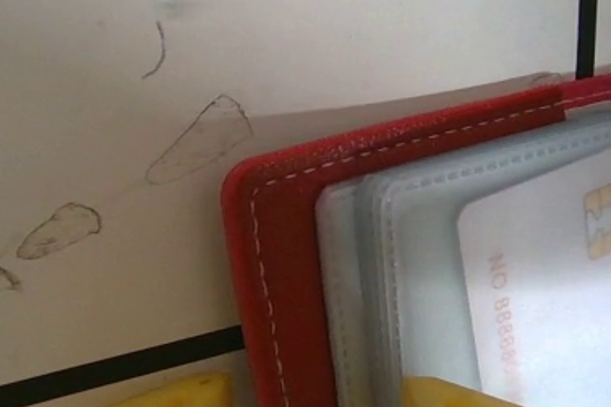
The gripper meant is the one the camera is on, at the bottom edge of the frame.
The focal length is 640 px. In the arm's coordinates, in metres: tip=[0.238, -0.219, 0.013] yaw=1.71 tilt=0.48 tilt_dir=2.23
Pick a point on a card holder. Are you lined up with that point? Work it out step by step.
Card holder: at (274, 315)
Spot straight below the gripper: (316, 406)
Gap right in the image ≈ -0.007 m
Gap up in the image ≈ 0.016 m
Image right, in the arm's axes = (cos(yaw), sin(yaw)) = (cos(1.71), sin(1.71)) = (-0.139, 0.990)
Image up, in the arm's axes = (-sin(yaw), cos(yaw)) = (-0.990, -0.139)
Move = gap right * image right + gap up * image up = -0.007 * (-0.139, 0.990) + 0.016 * (-0.990, -0.139) = (-0.015, -0.009) m
Goal = tip + move = (0.238, -0.219) + (-0.015, -0.009) = (0.223, -0.228) m
Distance to move = sqrt((-0.015)^2 + (-0.009)^2) = 0.017 m
Lined up (within 0.02 m)? 0.017 < 0.02, so yes
